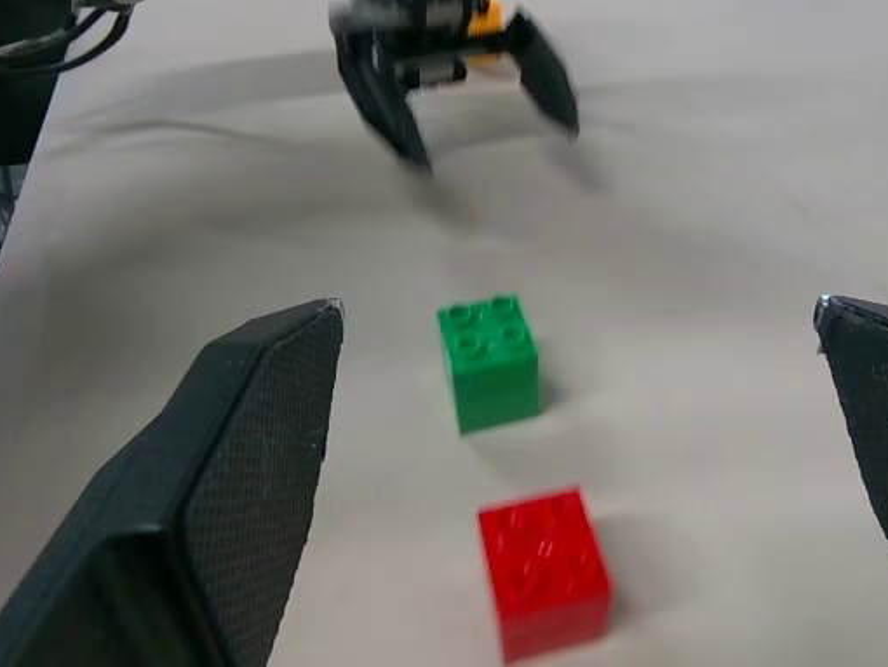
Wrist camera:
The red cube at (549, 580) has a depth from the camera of 17.4 cm.
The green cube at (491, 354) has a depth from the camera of 23.3 cm.
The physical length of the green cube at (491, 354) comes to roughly 4.4 cm.
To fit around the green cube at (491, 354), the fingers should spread 3.1 cm.
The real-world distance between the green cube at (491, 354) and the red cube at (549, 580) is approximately 7.8 cm.
